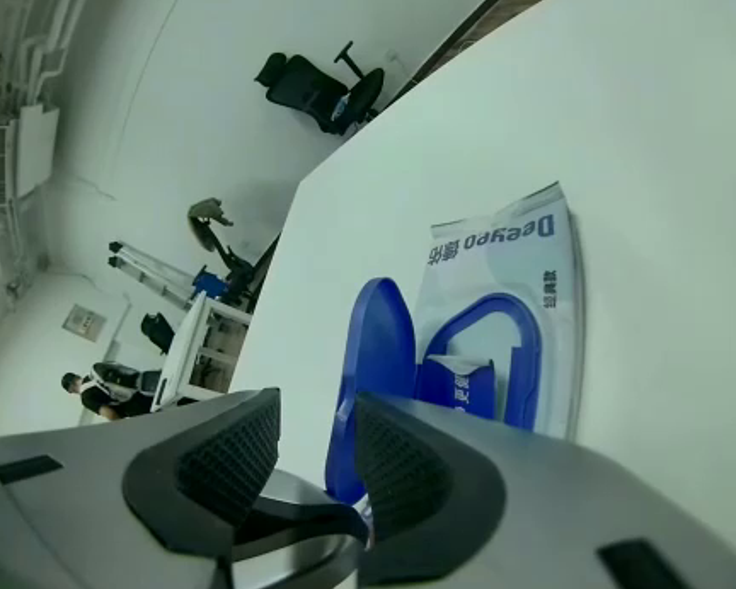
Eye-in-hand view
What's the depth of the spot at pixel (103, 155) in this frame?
about 1.46 metres
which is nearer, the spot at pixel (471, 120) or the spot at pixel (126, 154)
the spot at pixel (471, 120)
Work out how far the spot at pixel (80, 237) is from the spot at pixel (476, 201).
about 4.11 metres
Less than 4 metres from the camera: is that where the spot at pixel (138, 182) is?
yes
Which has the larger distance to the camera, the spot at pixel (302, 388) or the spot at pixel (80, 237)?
the spot at pixel (80, 237)
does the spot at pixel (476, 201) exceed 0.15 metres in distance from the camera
yes
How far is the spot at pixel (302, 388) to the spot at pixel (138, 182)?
about 2.96 metres
